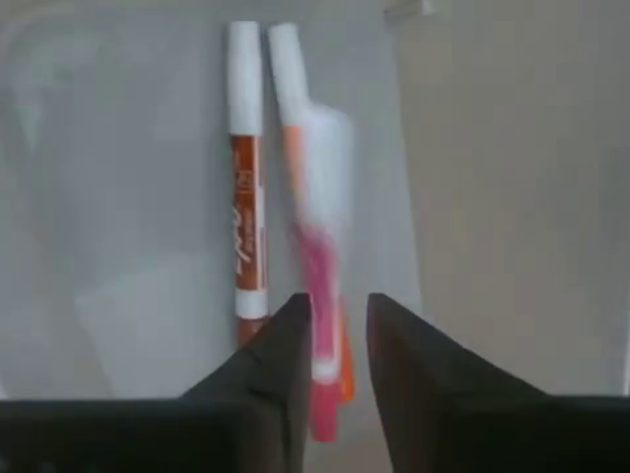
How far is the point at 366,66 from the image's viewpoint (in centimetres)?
14.9

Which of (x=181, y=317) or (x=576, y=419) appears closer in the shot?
(x=576, y=419)

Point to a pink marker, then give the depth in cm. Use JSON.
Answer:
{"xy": [324, 250], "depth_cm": 15.5}

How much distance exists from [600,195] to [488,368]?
2.56 inches

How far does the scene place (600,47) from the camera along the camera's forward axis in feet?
0.313

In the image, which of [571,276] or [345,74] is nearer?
[571,276]

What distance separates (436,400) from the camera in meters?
0.066

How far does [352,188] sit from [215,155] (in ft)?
0.168

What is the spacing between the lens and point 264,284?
14.3cm

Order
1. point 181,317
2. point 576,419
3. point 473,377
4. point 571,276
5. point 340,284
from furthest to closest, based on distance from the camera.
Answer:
point 340,284 > point 181,317 > point 571,276 > point 473,377 > point 576,419

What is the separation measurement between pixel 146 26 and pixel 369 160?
84 mm

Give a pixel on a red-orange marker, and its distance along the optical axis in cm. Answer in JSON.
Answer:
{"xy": [244, 171], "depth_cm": 13.2}

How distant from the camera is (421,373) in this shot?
71mm

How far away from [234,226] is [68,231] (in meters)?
0.049

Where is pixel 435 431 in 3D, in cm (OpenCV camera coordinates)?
(1.9, 3.0, 6.7)

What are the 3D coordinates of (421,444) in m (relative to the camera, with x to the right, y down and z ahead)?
(0.018, 0.035, 0.072)

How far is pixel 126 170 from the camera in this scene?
124 mm

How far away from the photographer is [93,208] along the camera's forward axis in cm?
12.3

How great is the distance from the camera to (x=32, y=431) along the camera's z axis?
3.4 cm
